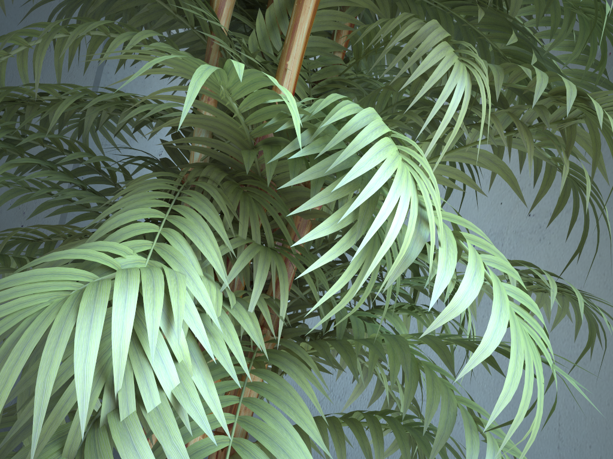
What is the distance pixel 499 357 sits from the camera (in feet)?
4.88

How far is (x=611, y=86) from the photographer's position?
792 millimetres

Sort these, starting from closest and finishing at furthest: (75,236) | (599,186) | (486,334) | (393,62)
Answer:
(486,334) < (393,62) < (75,236) < (599,186)

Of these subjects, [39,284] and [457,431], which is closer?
[39,284]

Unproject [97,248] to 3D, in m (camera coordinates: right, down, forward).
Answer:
(-0.14, 0.01, 0.36)

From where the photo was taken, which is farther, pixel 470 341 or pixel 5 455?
pixel 470 341

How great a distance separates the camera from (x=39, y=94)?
657mm

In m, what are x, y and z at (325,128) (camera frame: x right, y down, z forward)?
(0.02, -0.09, 0.46)

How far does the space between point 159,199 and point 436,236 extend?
107 cm

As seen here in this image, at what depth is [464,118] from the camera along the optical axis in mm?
593

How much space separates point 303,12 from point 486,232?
113 centimetres

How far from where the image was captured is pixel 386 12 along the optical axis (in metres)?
0.70

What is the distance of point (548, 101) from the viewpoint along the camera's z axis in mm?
532

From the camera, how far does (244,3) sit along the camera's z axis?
0.77m

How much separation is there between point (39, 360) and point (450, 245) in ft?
0.94

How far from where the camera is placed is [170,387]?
0.32 metres

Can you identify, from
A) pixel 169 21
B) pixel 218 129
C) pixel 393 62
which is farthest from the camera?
pixel 169 21

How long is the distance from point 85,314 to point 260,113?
0.80 feet

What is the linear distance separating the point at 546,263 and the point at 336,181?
4.12 ft

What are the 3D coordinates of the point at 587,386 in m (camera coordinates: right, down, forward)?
(0.74, 0.41, 1.40)

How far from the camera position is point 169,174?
51cm

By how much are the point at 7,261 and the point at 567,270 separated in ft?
4.47
